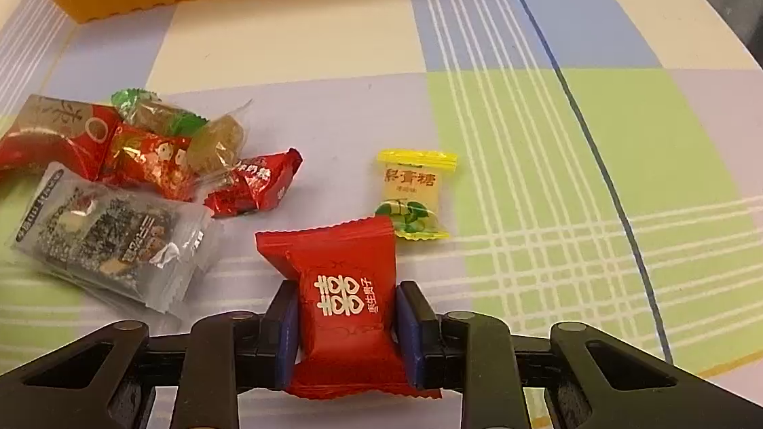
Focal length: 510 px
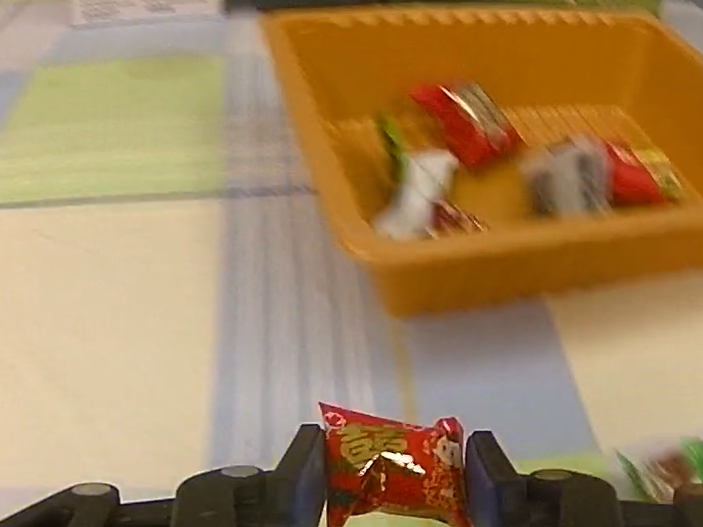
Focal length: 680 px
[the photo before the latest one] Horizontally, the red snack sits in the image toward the left.
